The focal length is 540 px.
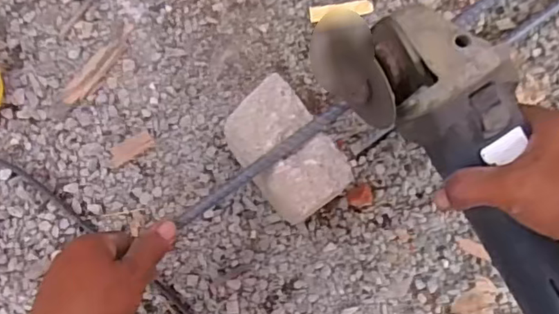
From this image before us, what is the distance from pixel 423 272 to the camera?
0.517 m

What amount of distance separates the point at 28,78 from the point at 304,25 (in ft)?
0.899

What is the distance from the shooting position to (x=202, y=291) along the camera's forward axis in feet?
1.641

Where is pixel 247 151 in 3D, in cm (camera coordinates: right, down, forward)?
(-2.8, -0.3, 44.9)

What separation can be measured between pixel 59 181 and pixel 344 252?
27.9cm

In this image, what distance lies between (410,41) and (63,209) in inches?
13.34

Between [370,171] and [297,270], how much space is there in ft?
0.378

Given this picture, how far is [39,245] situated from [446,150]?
36.9 centimetres

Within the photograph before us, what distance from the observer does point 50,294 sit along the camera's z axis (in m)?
0.331

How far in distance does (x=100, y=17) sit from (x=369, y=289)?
36.6 cm

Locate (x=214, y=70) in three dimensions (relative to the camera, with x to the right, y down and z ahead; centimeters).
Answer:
(-6.6, -8.2, 54.0)

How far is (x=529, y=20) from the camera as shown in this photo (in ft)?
1.831

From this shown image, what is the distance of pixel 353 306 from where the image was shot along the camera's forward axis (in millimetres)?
510

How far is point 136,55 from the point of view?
531mm

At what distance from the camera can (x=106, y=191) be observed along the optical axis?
1.667 ft

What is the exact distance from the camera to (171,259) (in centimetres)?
50.4

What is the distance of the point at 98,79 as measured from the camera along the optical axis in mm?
524

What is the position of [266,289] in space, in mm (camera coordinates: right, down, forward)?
(-14, 127, 508)
